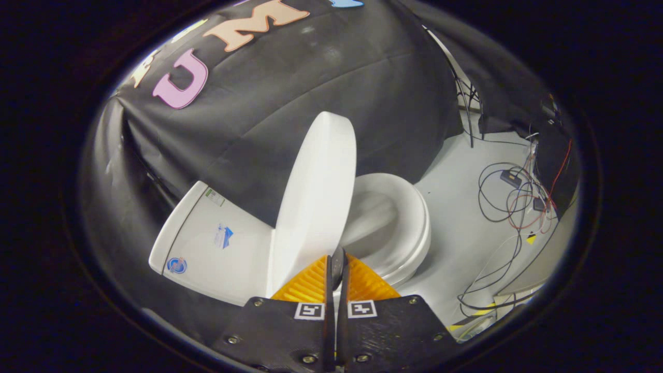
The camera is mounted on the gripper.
Along the viewing direction, how far away is the surface at (274, 106) in inches?
Answer: 20.9 inches
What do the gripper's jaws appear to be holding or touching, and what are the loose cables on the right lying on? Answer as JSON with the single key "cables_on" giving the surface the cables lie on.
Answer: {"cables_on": "floor"}
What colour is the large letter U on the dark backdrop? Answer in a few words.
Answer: Pinkish purple
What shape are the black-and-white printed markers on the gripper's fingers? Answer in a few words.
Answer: Square
Tell me which of the surface at (391, 77) and the surface at (207, 274) sits nearer to the lens.
Answer: the surface at (207, 274)
